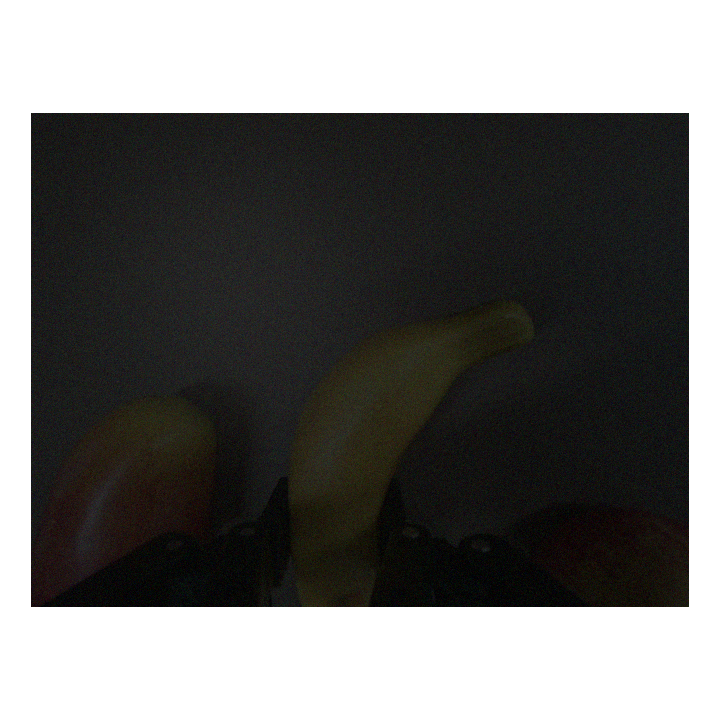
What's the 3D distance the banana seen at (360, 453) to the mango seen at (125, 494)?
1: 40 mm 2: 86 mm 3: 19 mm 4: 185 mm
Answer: 2
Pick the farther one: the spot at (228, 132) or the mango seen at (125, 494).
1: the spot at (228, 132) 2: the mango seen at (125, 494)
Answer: 1
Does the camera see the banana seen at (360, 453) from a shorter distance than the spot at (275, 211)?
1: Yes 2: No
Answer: 1
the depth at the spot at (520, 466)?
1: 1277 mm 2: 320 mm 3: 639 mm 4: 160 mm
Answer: 4
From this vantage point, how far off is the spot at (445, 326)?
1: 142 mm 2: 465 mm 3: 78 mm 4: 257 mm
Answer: 1
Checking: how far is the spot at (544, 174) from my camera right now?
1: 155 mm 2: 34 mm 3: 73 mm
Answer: 1
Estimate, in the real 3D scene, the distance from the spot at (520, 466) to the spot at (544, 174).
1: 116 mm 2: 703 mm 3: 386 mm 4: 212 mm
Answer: 1
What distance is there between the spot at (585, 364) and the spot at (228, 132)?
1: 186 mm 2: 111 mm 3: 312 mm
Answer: 1
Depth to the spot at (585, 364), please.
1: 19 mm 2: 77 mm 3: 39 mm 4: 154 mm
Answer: 4
